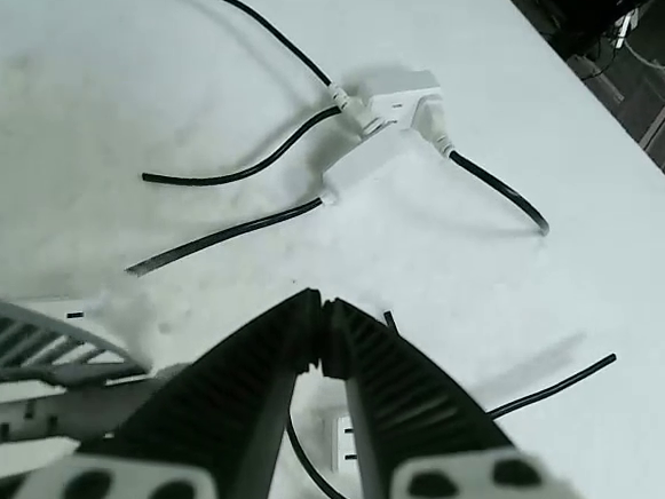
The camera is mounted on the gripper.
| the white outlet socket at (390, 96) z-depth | 278 mm |
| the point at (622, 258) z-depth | 334 mm |
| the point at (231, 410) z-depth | 90 mm |
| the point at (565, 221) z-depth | 325 mm |
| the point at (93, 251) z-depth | 236 mm |
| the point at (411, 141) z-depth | 301 mm |
